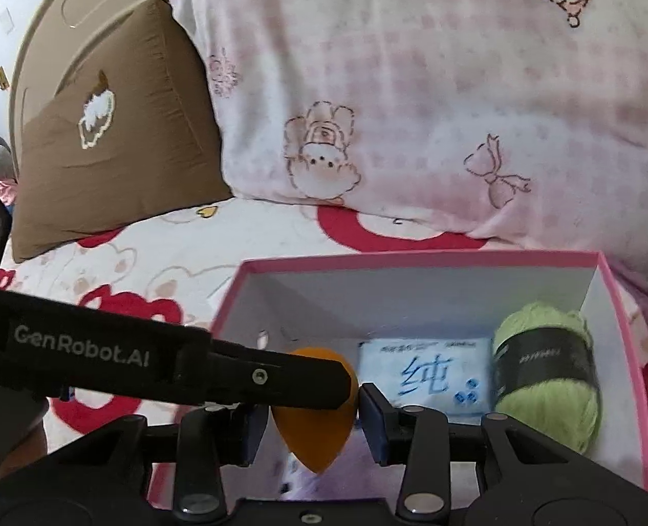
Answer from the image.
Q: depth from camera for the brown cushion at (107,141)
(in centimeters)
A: About 55.1 centimeters.
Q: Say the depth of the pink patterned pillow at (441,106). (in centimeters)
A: About 35.7 centimeters.
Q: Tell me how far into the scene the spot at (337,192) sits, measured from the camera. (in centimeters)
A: Around 46.7 centimeters.
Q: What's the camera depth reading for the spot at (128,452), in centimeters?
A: Its depth is about 6.5 centimeters.
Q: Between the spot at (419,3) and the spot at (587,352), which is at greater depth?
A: The spot at (419,3) is deeper.
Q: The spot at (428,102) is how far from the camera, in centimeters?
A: Somewhere near 36.2 centimeters.
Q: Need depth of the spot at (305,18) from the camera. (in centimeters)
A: The camera is 37.1 centimeters from the spot at (305,18).
